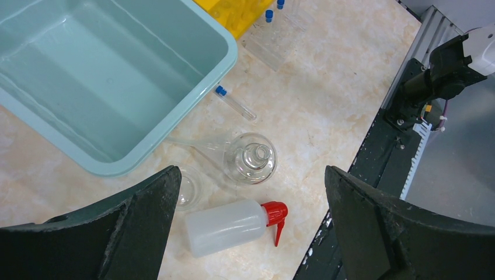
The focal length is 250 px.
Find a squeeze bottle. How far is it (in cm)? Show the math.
Pixel: (222, 227)
Edges: (187, 233), (284, 219)
Apparent size = sqrt((284 - 187)^2 + (233 - 219)^2) = 98 px
True size ≈ 14.2 cm
Distance from the camera = focal length * true size / apparent size = 250 * 14.2 / 98 = 36.2 cm
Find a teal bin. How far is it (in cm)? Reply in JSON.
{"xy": [112, 63], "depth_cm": 39.4}
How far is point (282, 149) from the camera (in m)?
0.446
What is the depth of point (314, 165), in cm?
45.5
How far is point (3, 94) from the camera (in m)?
0.219
